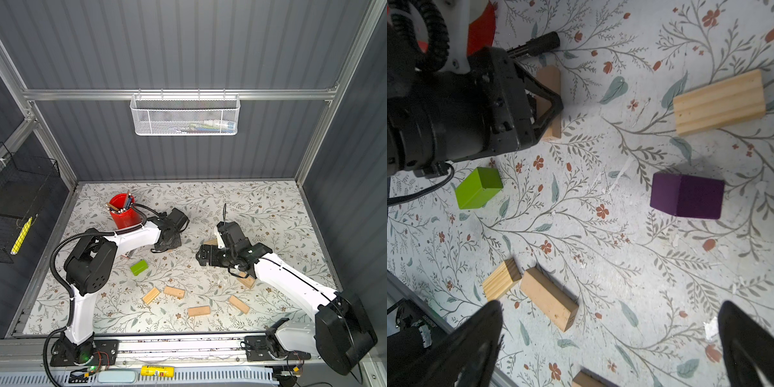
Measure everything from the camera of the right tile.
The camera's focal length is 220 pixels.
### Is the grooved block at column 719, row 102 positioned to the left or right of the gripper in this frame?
Right

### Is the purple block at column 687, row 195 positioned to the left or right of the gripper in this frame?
Right

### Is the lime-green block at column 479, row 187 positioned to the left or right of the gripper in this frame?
Left

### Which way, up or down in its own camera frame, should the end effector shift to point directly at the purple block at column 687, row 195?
Up

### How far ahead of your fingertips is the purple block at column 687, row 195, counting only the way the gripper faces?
0.079 metres

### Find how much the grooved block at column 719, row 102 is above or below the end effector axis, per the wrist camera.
0.069 metres up

